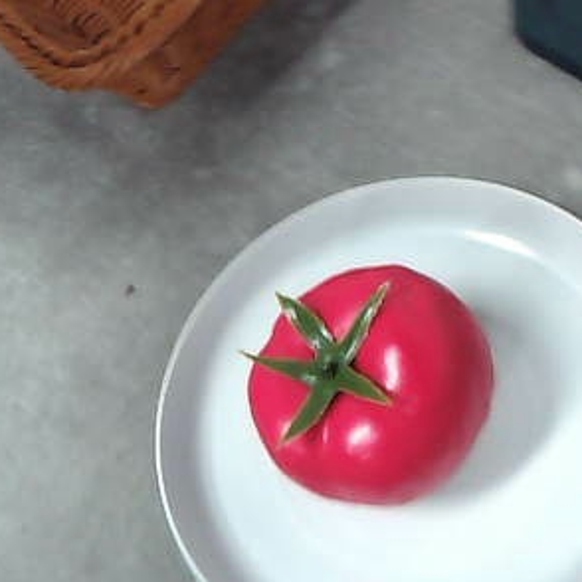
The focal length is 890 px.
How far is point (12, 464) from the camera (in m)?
0.386
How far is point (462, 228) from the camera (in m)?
0.341
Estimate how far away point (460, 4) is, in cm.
38.3
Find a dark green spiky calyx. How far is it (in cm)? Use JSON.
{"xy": [327, 373], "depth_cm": 29.0}
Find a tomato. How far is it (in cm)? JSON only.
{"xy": [371, 377], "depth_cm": 28.6}
